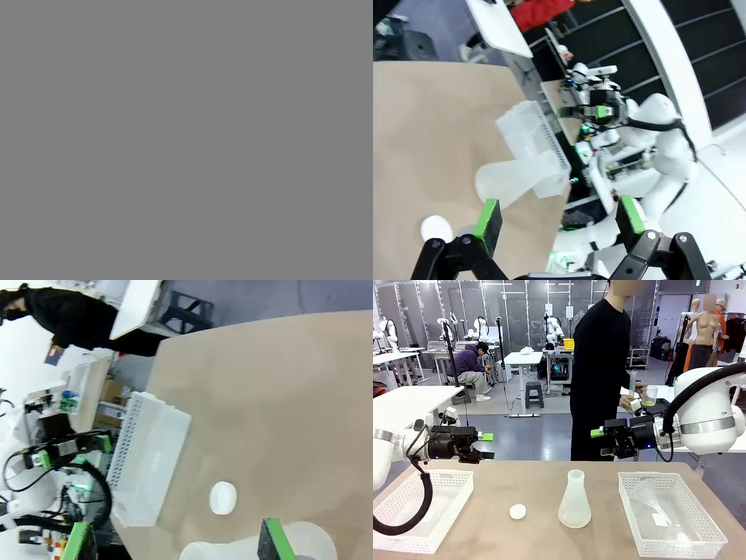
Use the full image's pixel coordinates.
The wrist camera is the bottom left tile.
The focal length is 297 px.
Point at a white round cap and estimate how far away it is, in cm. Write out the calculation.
Location: (224, 497)
Endpoints: (223, 481), (223, 514)
Apparent span = 514 - 481 = 33 px
True span ≈ 5.5 cm
Depth = focal length × true span / apparent span = 297 × 5.5 / 33 = 49.5 cm
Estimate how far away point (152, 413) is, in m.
0.772
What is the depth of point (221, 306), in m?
2.242
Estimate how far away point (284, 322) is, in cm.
43.4
